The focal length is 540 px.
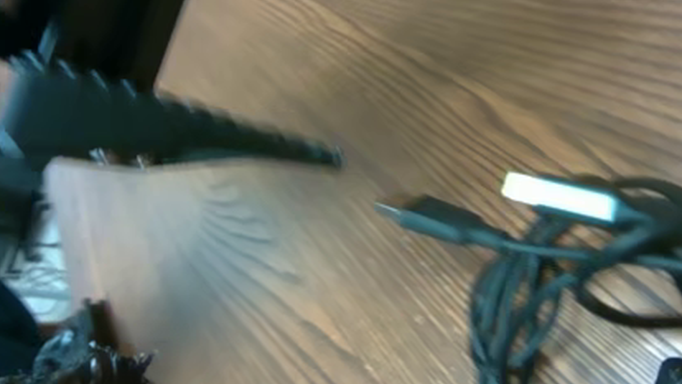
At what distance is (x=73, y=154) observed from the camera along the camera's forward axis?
131 mm

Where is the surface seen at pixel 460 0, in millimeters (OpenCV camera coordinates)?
(74, -118, 323)

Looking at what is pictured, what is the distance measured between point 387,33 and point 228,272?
215 mm

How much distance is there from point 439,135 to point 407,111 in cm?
3.4

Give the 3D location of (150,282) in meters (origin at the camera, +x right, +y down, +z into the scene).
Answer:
(-0.173, 0.083, 0.512)

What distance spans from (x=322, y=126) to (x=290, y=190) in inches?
2.05

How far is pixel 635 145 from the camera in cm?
22.1

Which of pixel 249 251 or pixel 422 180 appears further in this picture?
pixel 249 251

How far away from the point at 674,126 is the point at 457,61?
133 millimetres

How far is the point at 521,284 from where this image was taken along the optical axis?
0.230 meters

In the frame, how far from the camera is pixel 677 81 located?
0.215 meters

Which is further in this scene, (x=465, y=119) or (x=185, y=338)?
(x=185, y=338)

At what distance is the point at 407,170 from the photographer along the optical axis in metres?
0.316

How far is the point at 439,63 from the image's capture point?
321 millimetres

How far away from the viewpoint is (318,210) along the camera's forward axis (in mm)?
365

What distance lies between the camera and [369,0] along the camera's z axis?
0.390 m

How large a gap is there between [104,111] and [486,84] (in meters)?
0.213

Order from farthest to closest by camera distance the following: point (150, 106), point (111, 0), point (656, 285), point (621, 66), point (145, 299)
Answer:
point (145, 299), point (621, 66), point (656, 285), point (111, 0), point (150, 106)

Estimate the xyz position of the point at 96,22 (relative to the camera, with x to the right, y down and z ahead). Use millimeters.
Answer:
(-70, -49, 162)

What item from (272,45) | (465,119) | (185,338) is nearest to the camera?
(465,119)

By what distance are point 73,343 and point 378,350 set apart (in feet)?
1.199

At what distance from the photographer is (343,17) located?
408mm
